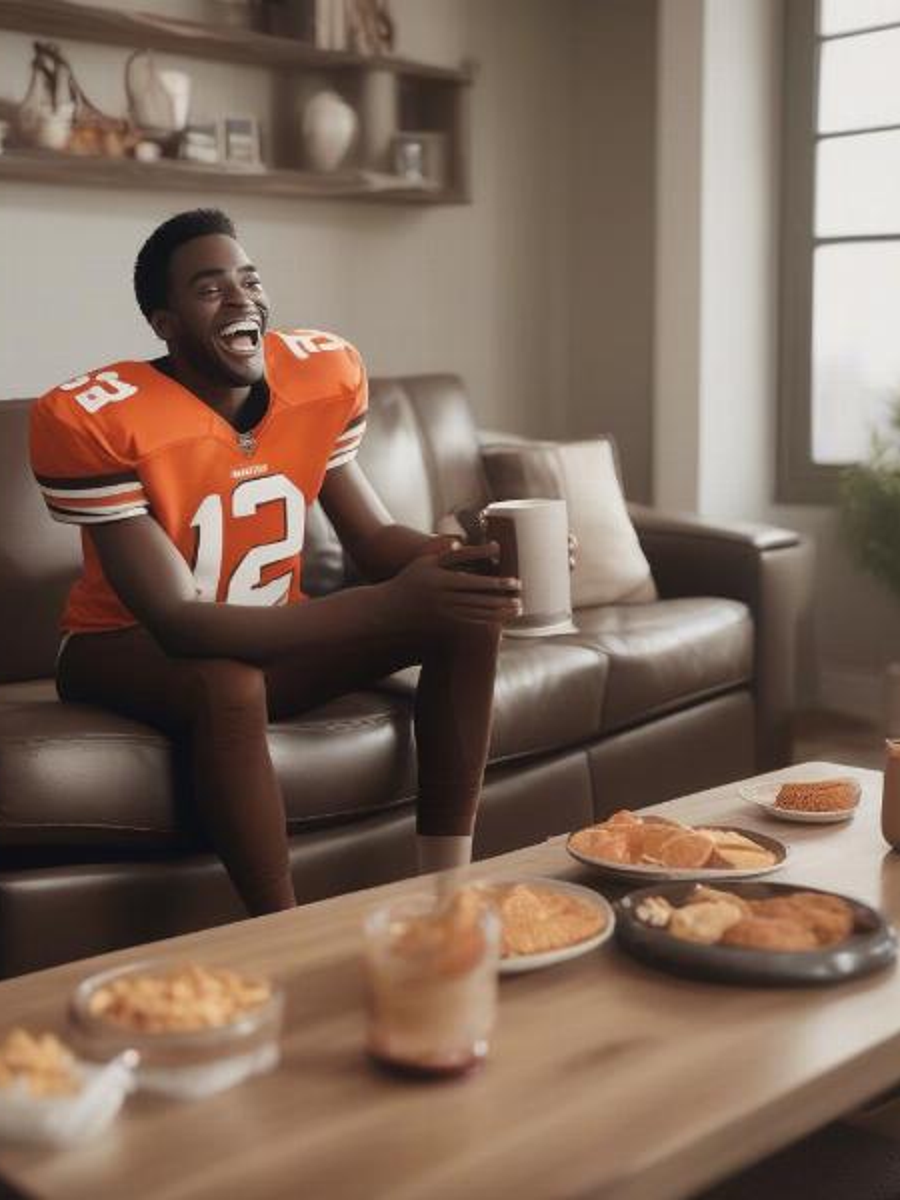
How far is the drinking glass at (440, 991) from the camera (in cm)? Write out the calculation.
Edge pixels: (430, 893), (430, 1073)
Physical size ≈ 13.5 cm
Size in the image = 1073 - 893 = 180 px
Focal length ≈ 1590 px
Depth = focal length * physical size / size in the image = 1590 * 13.5 / 180 = 119.2 cm
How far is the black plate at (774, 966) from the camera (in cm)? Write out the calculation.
Edge pixels: (615, 930), (897, 939)
Physical size ≈ 24.4 cm
Size in the image = sqrt((897 - 615)^2 + (939 - 930)^2) = 282 px
Depth = focal length * physical size / size in the image = 1590 * 24.4 / 282 = 137.6 cm
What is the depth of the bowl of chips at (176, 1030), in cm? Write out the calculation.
Edge pixels: (68, 1019), (280, 1040)
Physical size ≈ 15.9 cm
Size in the image = sqrt((280 - 68)^2 + (1040 - 1019)^2) = 213 px
Depth = focal length * physical size / size in the image = 1590 * 15.9 / 213 = 118.7 cm
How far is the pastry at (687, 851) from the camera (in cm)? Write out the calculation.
Edge pixels: (662, 848), (713, 848)
Physical size ≈ 5.3 cm
Size in the image = 713 - 662 = 51 px
Depth = focal length * physical size / size in the image = 1590 * 5.3 / 51 = 165.2 cm
